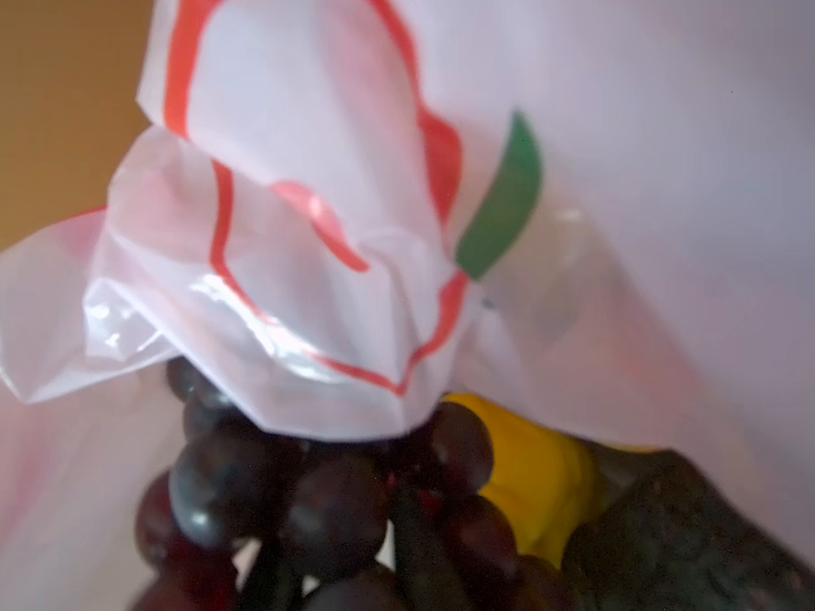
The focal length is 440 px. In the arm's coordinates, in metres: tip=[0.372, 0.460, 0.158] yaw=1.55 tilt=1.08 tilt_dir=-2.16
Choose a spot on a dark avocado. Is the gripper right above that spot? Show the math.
Dark avocado: pixel (692, 556)
Going straight down, the gripper lands at: (350, 509)
Error right in the picture ≈ 0.028 m
Error up in the picture ≈ -0.025 m
Picture right, in the arm's axes = (cos(yaw), sin(yaw)) = (cos(1.55), sin(1.55)) = (0.021, 1.000)
Picture up, in the arm's axes = (-sin(yaw), cos(yaw)) = (-1.000, 0.021)
Move = error right × picture right + error up × picture up = 0.028 × (0.021, 1.000) + (-0.025) × (-1.000, 0.021) = (0.026, 0.027) m
New position = tip + move = (0.372, 0.460) + (0.026, 0.027) = (0.398, 0.487) m
Distance to move = √(0.026² + 0.027²) = 0.037 m
Lined up (within 0.02 m)? 0.037 ≥ 0.02, so no
